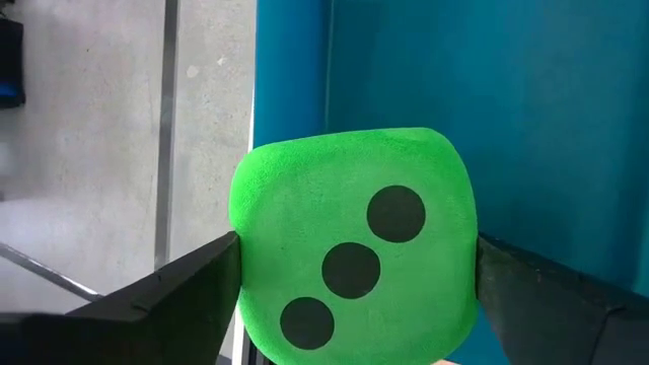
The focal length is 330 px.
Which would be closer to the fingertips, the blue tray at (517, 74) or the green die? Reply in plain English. That's the green die.
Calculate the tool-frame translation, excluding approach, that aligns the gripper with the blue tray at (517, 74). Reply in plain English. You'd move 87 mm right and 52 mm up.
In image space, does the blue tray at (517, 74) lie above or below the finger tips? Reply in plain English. In the shot, the blue tray at (517, 74) is above the finger tips.
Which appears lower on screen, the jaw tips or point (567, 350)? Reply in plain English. Point (567, 350) is lower in the image.
